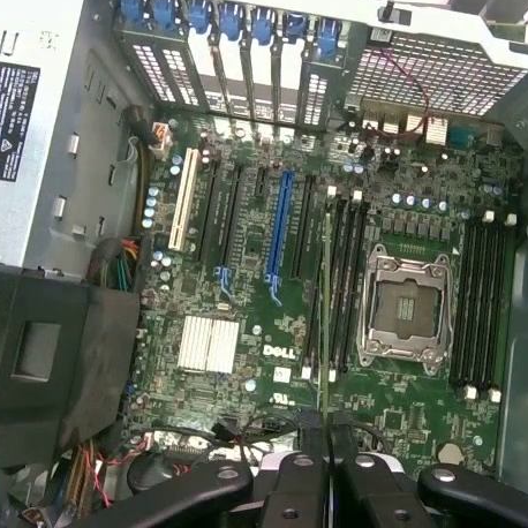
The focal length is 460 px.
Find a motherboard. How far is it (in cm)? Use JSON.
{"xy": [247, 200], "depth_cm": 39.0}
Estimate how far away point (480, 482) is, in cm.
8.9
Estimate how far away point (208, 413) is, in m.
0.369
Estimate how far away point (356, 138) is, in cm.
40.2
